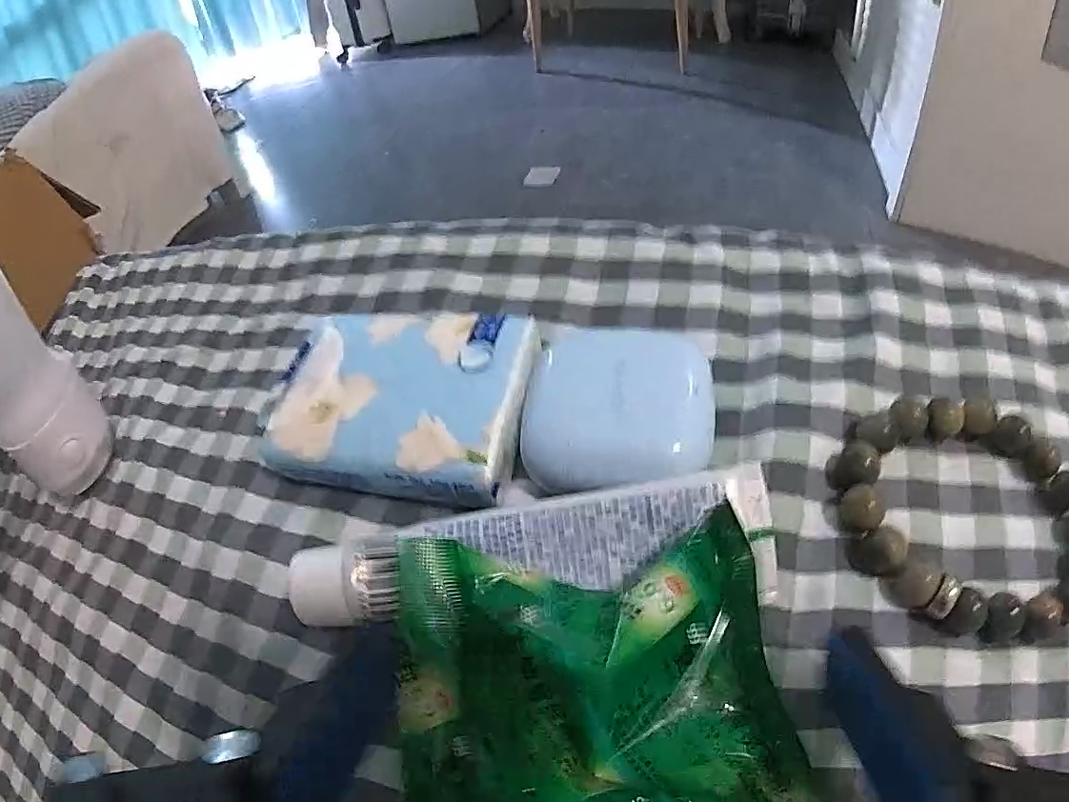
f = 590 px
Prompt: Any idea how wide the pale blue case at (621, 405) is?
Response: 4.7 centimetres

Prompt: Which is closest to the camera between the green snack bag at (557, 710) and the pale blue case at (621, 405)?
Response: the green snack bag

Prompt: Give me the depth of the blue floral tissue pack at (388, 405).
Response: 14.5 centimetres

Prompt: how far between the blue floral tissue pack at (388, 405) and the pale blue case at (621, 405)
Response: 6.1 centimetres

